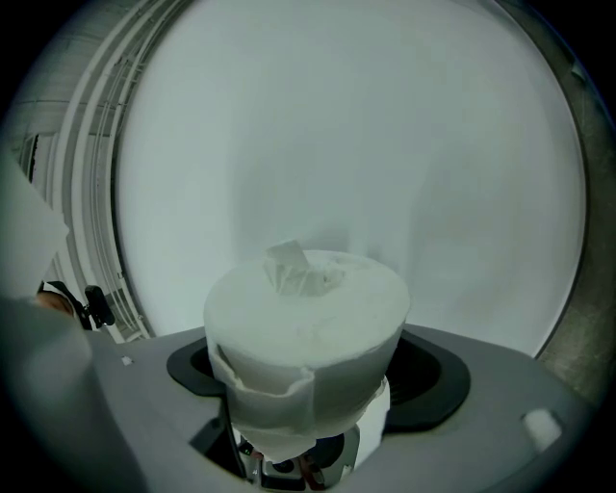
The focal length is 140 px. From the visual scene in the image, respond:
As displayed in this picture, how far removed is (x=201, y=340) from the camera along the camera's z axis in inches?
2.35
